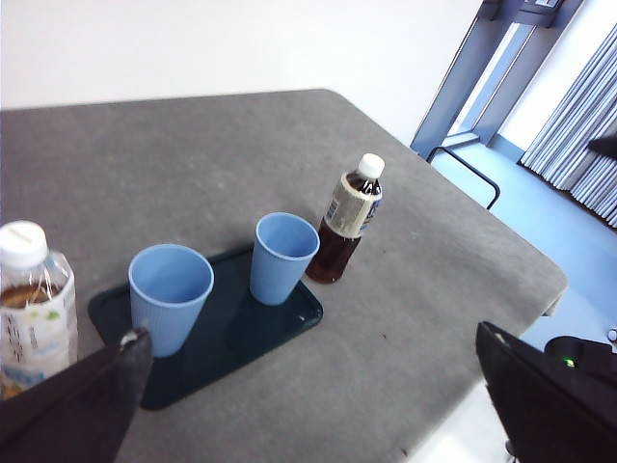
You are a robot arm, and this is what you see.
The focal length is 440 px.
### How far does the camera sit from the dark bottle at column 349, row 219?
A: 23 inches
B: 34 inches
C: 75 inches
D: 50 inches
A

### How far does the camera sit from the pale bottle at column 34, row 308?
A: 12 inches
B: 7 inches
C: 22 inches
A

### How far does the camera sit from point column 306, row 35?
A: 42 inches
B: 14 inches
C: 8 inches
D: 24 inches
A

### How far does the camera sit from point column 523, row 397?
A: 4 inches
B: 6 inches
A

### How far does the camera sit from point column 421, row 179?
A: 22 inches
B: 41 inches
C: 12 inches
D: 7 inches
B

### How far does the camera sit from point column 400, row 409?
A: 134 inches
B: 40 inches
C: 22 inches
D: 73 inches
C

